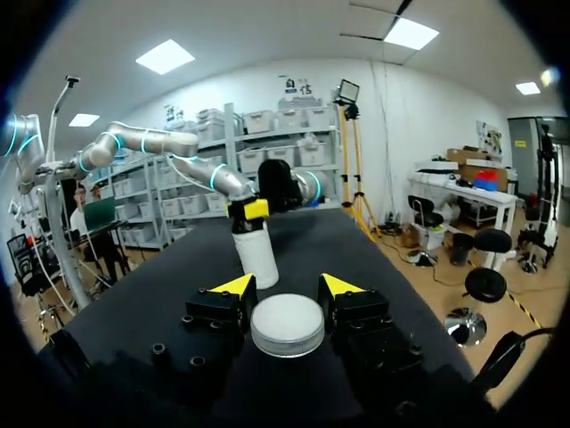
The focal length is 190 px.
Pixel 410,175 sits 201.3 cm from the camera.
The camera sees pixel 137,168 at a depth of 202.6 cm.
Of pixel 153,341 and pixel 206,328, the one sitting further away is pixel 153,341.
Pixel 199,232 has a depth from the camera of 72.1 cm.
Pixel 308,371 is at a depth of 17.0 cm.
The distance from pixel 137,168 to pixel 199,232 is 238.5 cm.
The range from the camera to pixel 181,198 is 194.3 cm.
